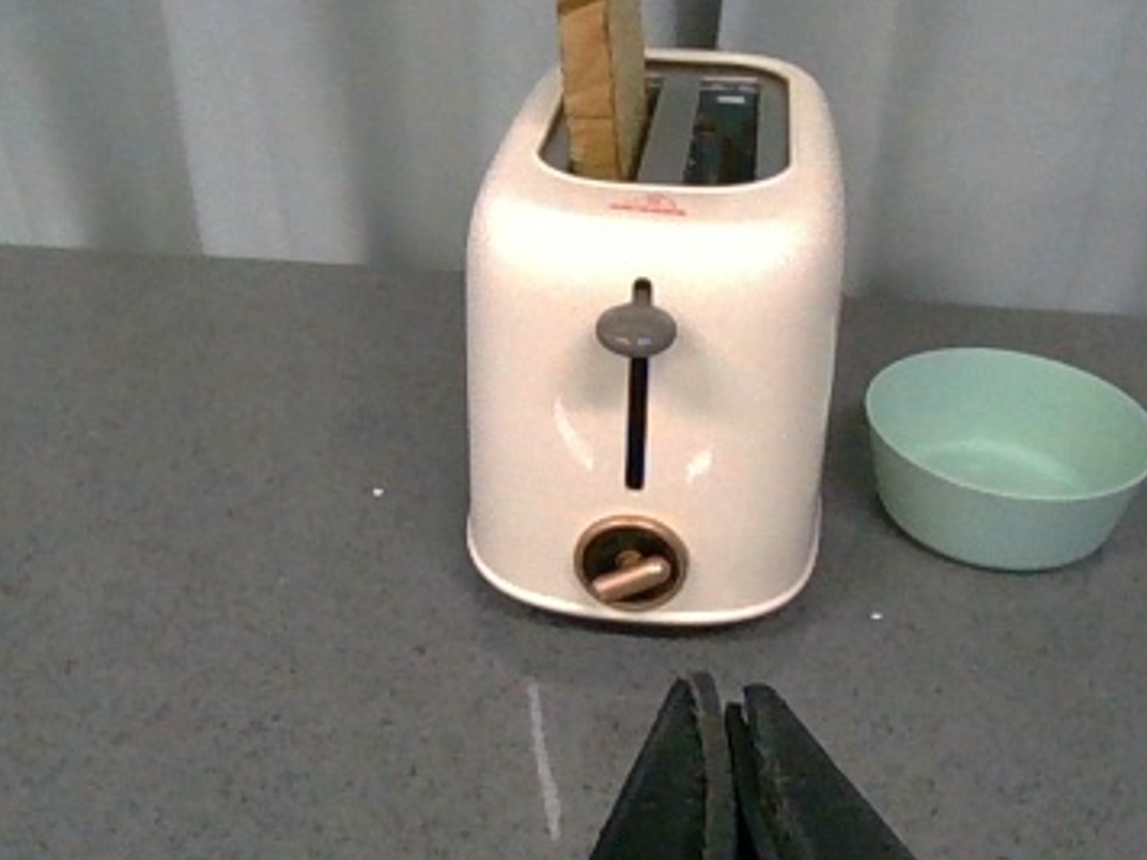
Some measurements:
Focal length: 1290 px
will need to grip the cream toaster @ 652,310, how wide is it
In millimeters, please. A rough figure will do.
121mm
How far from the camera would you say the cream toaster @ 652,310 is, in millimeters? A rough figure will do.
386mm
